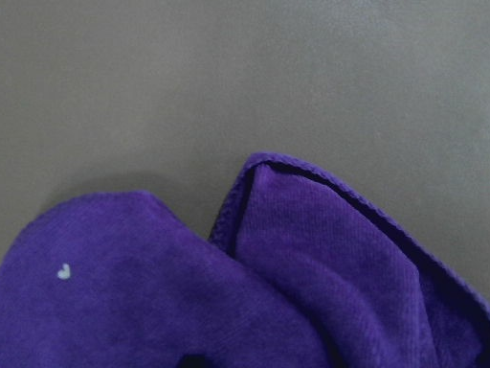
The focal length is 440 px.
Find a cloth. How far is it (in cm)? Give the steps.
Pixel: (304, 277)
Endpoints: (3, 260), (438, 260)
Span in the image = 438 - 3 = 435 px
Real span ~ 17.2 cm
Depth = focal length * real span / span in the image = 440 * 17.2 / 435 = 17.4 cm
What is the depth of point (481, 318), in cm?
18.2
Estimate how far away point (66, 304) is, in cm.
15.9
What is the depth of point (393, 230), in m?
0.18
